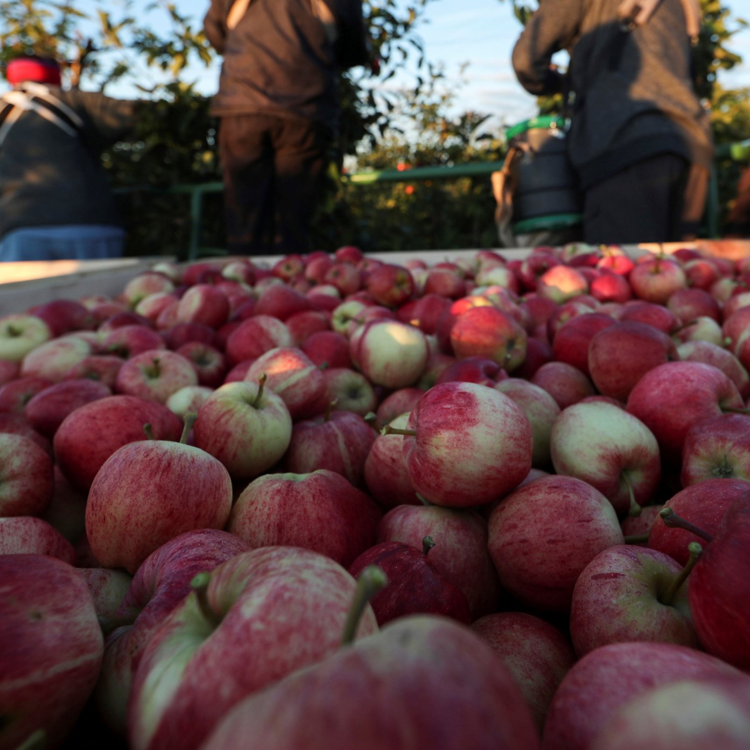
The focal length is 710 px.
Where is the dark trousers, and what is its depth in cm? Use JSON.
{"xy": [270, 181], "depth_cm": 250.7}
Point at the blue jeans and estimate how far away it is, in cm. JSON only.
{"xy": [60, 243], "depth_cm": 256.6}
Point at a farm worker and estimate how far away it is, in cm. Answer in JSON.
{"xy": [281, 75], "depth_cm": 227.3}
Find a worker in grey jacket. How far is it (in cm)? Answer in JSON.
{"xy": [624, 89], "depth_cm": 220.5}
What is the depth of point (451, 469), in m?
0.819
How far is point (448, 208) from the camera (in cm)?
323.7
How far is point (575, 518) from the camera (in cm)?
78.8
